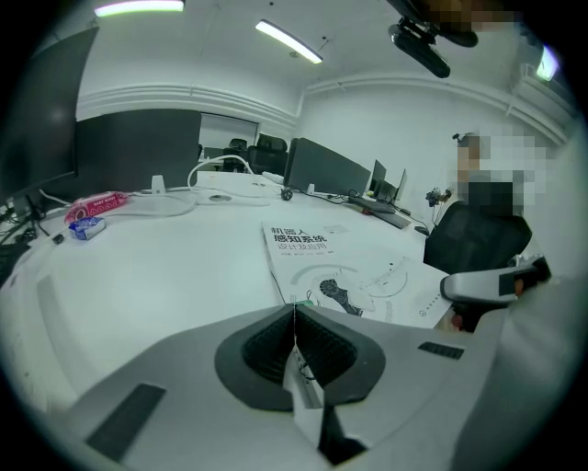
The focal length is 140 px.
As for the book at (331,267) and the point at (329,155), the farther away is the point at (329,155).
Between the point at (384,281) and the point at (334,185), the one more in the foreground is the point at (384,281).
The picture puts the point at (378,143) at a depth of 74.9 in.
